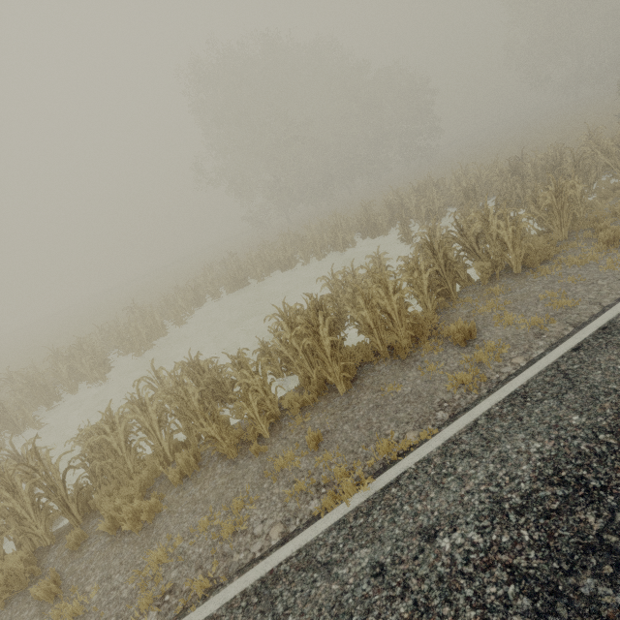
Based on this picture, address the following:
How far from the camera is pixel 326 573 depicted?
3.38 metres

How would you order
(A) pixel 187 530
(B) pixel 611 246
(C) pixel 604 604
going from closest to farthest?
(C) pixel 604 604 → (A) pixel 187 530 → (B) pixel 611 246

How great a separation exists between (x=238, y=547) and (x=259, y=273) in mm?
15340

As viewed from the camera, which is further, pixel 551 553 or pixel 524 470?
pixel 524 470

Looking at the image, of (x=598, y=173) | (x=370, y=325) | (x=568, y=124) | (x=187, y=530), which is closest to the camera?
(x=187, y=530)

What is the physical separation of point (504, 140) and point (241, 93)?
85.5ft

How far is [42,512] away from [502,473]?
752cm

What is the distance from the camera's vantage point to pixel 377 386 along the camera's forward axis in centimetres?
610

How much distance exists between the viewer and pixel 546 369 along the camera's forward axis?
473cm

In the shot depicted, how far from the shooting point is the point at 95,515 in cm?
586

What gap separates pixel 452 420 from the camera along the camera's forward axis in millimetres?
4590

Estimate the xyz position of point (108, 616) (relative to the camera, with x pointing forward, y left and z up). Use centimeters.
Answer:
(406, 264, -401)

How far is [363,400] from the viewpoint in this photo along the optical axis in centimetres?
588

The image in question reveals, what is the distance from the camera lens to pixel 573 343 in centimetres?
500

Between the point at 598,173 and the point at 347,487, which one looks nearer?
the point at 347,487

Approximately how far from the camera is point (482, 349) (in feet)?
19.4

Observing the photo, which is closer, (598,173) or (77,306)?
(598,173)

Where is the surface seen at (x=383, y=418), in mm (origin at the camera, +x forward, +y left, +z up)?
(5316, -1254, -1852)

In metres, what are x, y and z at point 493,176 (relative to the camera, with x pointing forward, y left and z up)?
(14.88, -8.81, 6.39)

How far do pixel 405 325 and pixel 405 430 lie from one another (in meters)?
2.41

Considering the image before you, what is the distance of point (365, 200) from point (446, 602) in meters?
30.5

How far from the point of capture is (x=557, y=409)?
406 cm
